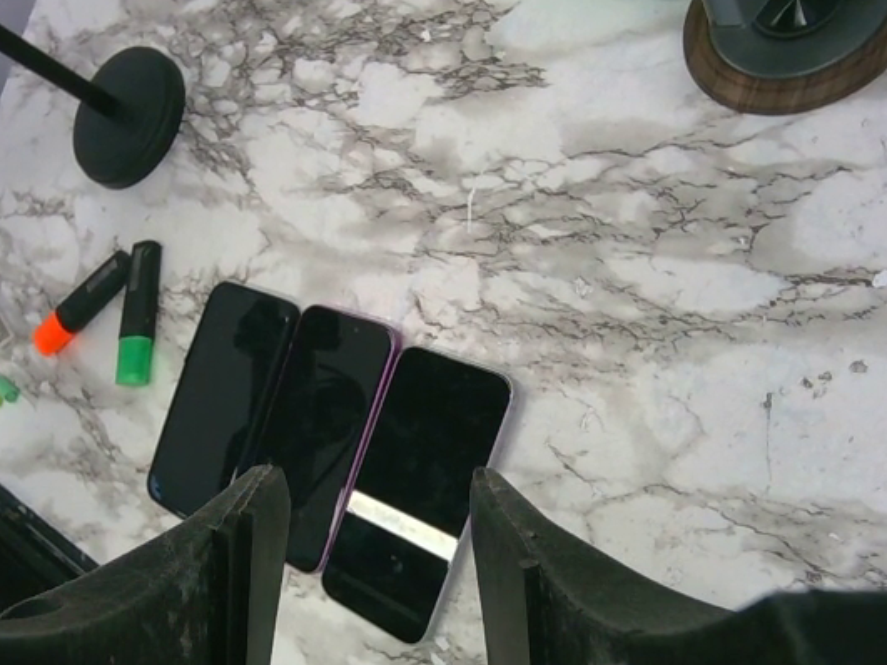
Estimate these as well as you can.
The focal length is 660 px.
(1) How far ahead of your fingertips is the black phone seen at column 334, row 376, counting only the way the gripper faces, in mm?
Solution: 169 mm
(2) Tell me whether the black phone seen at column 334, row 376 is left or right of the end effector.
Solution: Left
